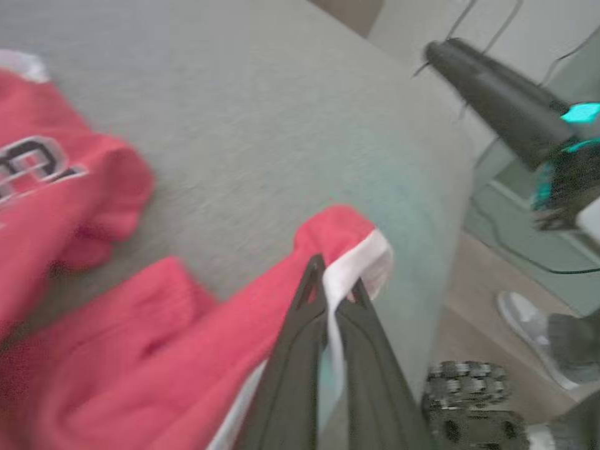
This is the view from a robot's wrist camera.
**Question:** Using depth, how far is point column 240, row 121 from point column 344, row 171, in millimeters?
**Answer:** They're about 91 millimeters apart.

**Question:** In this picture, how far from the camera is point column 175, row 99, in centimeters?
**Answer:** About 22.8 centimeters from the camera.

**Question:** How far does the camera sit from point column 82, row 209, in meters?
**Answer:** The camera is 0.125 meters from point column 82, row 209.

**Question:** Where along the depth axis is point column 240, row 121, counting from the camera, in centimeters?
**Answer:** Roughly 24.0 centimeters.

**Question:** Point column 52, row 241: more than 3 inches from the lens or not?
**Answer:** Yes.

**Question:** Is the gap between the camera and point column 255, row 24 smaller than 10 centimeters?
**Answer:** No.

